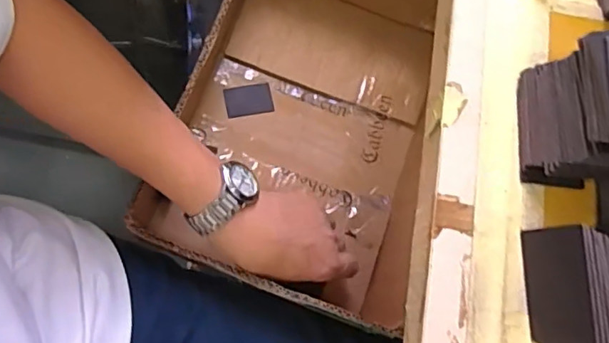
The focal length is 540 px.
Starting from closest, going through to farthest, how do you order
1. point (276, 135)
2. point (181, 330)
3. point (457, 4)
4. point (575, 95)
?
point (575, 95) < point (457, 4) < point (181, 330) < point (276, 135)

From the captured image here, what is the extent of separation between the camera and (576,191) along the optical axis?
1.039 feet

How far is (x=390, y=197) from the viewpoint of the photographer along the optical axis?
0.621 meters

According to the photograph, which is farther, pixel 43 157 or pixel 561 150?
pixel 43 157

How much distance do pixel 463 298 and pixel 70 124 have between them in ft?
0.938

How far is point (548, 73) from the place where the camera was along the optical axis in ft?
0.995

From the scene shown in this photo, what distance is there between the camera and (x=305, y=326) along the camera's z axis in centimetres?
52.7

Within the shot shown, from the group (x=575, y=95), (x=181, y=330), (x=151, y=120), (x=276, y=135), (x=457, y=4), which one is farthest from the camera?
(x=276, y=135)

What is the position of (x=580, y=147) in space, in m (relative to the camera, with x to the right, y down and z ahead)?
(0.131, -0.012, 0.284)

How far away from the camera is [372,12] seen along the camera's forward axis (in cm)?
64.9

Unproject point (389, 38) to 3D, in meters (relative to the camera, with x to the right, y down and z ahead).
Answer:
(0.097, -0.158, 0.652)

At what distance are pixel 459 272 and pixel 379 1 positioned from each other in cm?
41.7

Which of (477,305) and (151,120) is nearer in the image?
(477,305)

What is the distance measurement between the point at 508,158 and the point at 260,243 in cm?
21.7

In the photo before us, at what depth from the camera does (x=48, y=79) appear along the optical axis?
35.1cm

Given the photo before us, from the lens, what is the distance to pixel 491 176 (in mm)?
312

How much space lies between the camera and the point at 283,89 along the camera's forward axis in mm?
626

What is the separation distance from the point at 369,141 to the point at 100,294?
0.344 meters

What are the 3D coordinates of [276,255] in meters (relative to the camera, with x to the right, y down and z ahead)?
(-0.027, 0.071, 0.466)

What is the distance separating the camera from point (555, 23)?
1.126ft

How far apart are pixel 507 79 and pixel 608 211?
0.086 meters

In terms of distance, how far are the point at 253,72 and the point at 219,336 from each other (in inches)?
11.63
